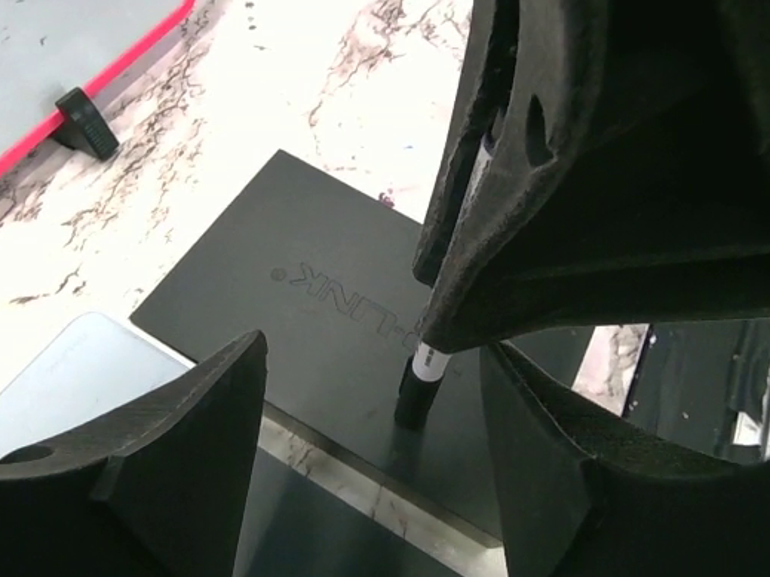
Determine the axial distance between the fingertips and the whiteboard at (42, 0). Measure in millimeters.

Around 158 millimeters to go.

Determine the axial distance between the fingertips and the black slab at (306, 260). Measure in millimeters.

Around 75 millimeters to go.

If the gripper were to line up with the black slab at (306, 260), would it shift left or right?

Left, that's it.

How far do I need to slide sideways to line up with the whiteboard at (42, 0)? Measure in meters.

Something like 0.14 meters left.

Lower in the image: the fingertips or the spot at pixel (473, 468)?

The spot at pixel (473, 468) is lower in the image.

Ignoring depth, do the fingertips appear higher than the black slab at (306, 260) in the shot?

No.

